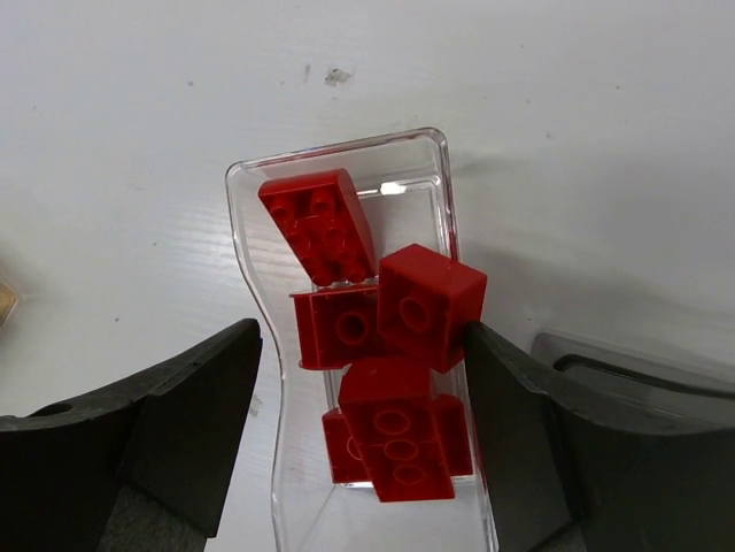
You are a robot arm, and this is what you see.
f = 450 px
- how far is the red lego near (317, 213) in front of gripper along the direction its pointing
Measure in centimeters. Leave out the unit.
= 4.4
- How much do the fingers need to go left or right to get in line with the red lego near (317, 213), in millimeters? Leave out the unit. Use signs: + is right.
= -17
